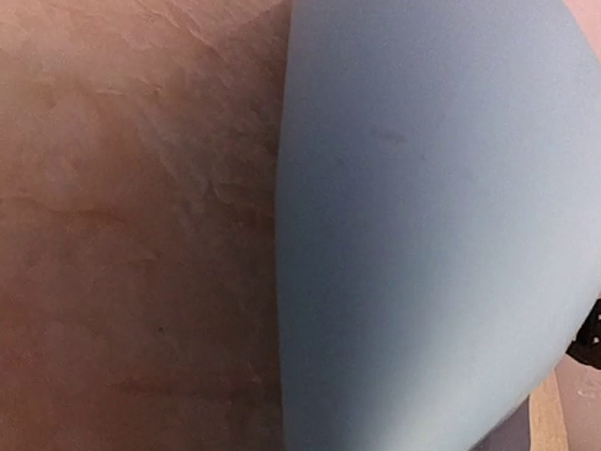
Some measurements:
> Does the surface at (60,101) lie beyond 0.07 meters of the camera?
yes
> The surface at (237,285) to the surface at (173,313), how far? [metres]
about 0.037 meters
> Okay, how far behind the surface at (60,369) does the surface at (237,285) sit? [metres]
about 0.071 meters
> What is the depth value of the surface at (253,202)? [metres]
about 0.220 meters
> In this picture, how far from the camera is the surface at (173,313)? [metres]
about 0.161 meters
> Estimate depth: the surface at (190,27). [metres]
about 0.238 meters
> Find the depth of the surface at (115,233). [metres]
about 0.155 meters
